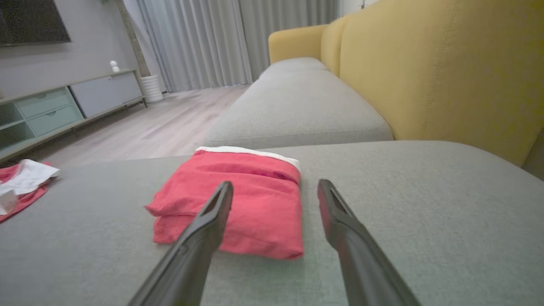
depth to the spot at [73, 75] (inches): 86.5
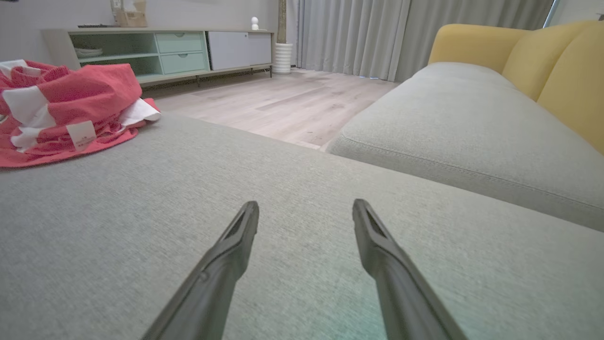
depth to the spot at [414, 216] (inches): 7.6
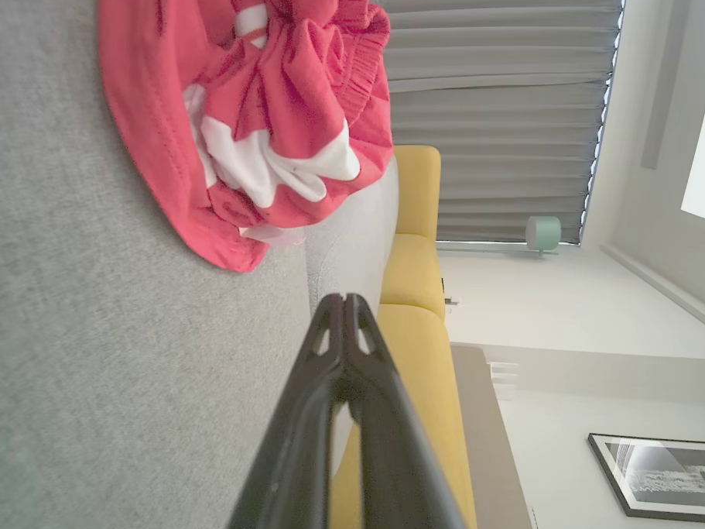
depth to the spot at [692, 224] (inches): 101.0
